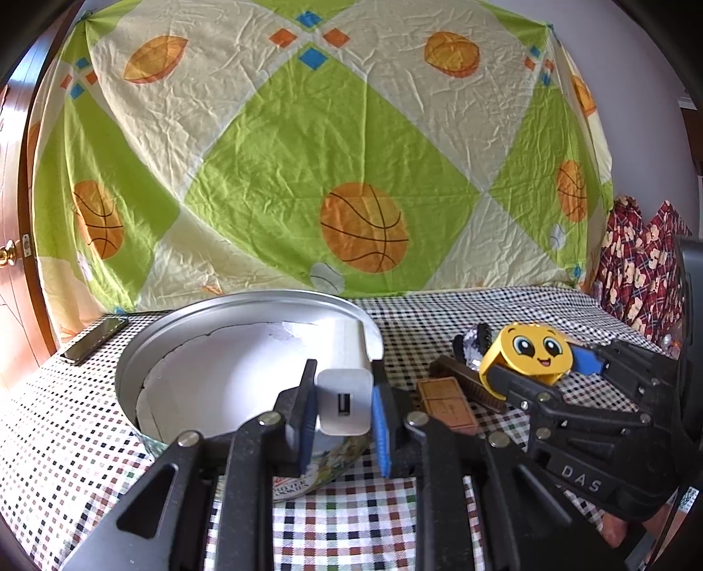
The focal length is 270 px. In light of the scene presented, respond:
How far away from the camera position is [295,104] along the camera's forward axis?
0.34 meters

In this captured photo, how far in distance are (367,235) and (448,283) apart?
20.6 centimetres

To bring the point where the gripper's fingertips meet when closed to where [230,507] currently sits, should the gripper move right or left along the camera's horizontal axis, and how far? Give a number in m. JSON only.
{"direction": "left", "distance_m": 0.024}

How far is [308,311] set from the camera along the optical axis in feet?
1.18

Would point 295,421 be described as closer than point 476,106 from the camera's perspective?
Yes

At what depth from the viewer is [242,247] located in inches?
17.10

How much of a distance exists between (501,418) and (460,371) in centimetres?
6.7

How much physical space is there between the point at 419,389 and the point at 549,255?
537mm

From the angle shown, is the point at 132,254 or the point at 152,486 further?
the point at 132,254

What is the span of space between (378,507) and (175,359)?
278mm

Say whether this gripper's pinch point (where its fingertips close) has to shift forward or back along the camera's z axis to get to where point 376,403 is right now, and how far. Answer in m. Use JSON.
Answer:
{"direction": "back", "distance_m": 0.040}

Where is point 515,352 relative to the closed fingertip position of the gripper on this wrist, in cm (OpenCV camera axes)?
(10.0, -0.5, 0.0)

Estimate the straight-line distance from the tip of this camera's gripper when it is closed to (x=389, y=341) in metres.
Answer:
0.24

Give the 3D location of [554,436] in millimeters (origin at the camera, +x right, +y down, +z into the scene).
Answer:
(87, 56, 74)

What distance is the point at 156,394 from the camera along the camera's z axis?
222 mm

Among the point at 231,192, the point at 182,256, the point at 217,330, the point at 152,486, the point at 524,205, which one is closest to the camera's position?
the point at 152,486

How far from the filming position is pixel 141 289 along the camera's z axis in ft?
1.32

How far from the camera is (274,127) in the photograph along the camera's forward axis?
345mm

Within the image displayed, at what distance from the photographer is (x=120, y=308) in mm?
405

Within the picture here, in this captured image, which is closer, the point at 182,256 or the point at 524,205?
the point at 182,256

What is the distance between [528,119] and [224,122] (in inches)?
24.04

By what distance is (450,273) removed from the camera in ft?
1.68

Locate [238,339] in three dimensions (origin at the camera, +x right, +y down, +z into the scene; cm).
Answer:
(-14.3, 5.4, 34.2)

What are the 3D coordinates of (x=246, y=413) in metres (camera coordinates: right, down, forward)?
(-0.090, 0.106, 0.223)

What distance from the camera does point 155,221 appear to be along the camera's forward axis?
380 mm

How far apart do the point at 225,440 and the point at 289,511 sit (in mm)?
122

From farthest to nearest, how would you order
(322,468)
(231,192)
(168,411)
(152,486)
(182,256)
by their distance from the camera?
(182,256) > (231,192) > (168,411) > (322,468) > (152,486)
